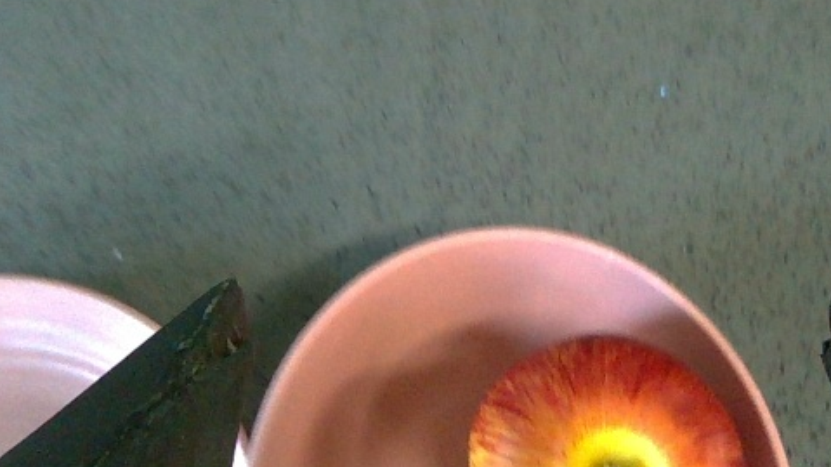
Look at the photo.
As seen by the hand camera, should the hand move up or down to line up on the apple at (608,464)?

Down

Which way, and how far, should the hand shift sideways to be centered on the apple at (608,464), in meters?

Right 0.024 m

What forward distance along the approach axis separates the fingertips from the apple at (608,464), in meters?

0.024 m

